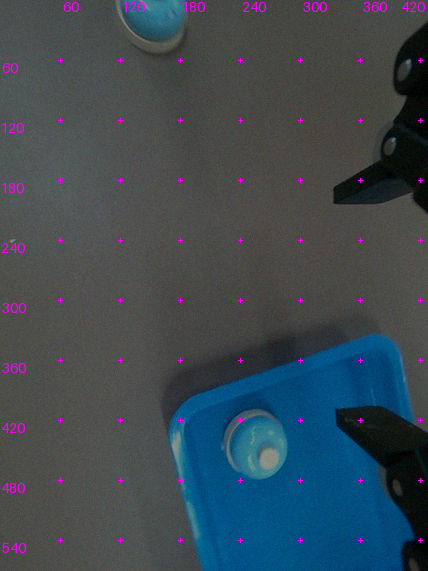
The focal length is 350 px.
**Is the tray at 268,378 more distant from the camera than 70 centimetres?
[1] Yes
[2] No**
[2]

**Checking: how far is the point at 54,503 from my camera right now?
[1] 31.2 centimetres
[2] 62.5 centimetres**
[1]

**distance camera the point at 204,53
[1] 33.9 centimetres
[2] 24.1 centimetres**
[1]

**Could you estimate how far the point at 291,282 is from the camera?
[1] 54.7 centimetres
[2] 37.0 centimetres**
[2]

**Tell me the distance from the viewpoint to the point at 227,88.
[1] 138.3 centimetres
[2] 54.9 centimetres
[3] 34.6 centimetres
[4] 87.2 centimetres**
[3]

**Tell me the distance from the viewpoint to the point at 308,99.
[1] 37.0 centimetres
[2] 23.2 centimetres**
[1]

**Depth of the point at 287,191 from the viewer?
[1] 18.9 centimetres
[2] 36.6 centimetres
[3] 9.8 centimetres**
[2]

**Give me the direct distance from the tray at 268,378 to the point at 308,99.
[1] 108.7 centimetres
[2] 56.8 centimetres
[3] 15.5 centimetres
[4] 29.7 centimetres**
[4]

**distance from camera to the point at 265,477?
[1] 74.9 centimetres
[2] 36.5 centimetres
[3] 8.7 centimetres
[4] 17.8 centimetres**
[2]

